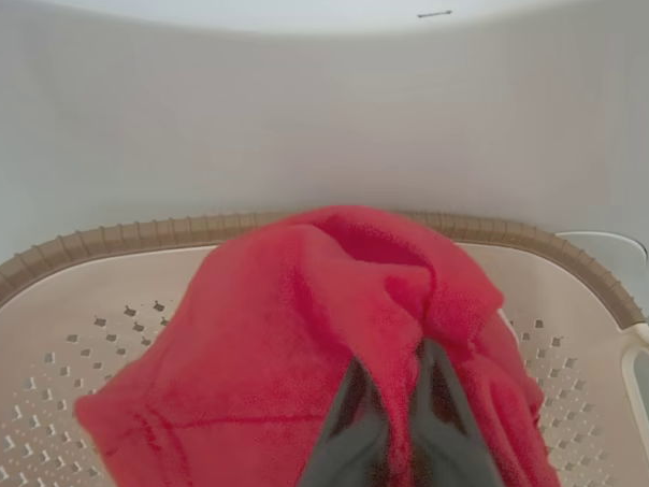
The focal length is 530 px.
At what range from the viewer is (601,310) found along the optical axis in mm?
236

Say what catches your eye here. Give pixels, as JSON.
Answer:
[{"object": "red clothes", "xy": [270, 401]}]

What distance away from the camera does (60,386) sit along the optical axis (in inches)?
9.69

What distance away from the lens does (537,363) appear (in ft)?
0.900

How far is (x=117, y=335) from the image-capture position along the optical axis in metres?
0.265

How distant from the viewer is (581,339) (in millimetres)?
250

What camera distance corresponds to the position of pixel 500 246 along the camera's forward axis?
0.775 feet

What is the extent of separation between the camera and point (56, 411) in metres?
0.245
